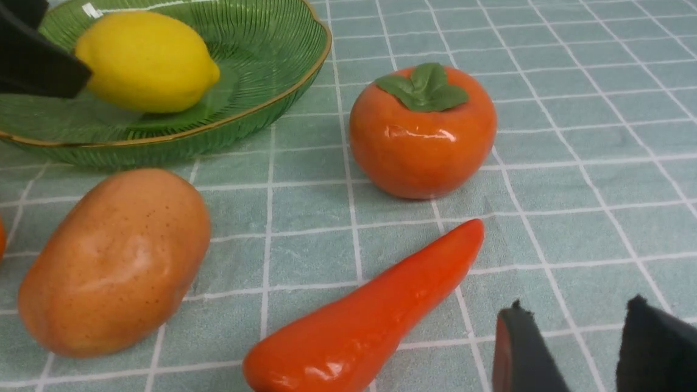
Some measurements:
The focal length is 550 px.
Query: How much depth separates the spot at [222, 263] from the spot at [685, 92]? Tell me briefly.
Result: 10.0 cm behind.
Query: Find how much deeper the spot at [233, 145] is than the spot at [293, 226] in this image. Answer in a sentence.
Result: The spot at [233, 145] is farther by 6.1 cm.
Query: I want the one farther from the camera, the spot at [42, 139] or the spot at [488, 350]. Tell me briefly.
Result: The spot at [42, 139].
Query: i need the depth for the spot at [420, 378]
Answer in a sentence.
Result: That's 24.0 cm.
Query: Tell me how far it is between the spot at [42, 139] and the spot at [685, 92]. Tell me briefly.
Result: Close to 44.8 cm.
